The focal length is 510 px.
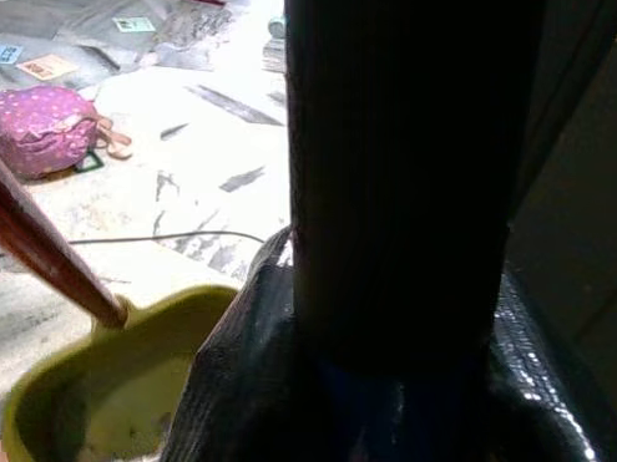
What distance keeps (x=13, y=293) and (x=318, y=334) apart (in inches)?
42.55

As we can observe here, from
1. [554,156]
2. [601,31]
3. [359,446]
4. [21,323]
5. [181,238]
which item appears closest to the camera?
[359,446]

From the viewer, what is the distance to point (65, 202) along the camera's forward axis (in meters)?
1.17

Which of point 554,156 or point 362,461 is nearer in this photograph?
point 362,461

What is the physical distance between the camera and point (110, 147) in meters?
1.33

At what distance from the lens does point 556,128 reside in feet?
1.46

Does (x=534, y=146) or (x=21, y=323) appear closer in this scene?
(x=534, y=146)

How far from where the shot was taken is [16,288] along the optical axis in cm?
99.0

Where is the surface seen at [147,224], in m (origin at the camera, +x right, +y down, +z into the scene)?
(-0.360, -0.015, 1.151)

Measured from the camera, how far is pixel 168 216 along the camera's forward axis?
3.868ft

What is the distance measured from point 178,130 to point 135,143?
0.13 metres

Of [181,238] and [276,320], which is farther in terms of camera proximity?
[181,238]

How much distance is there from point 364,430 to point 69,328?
3.263 feet

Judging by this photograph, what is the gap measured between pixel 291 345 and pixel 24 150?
126.4 centimetres

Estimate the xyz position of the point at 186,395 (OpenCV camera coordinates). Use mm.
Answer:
(-14, 19, 62)

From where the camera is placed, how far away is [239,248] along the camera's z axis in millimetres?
1134

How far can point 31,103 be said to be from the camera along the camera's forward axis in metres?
1.21

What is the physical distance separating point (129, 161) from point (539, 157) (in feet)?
3.54

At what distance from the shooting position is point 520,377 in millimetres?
57

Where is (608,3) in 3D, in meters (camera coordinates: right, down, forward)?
(0.229, -0.174, 0.370)

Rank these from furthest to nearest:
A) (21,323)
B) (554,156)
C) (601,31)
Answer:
(21,323)
(554,156)
(601,31)

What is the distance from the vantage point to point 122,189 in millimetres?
1226

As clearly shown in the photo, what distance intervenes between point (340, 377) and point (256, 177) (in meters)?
1.27
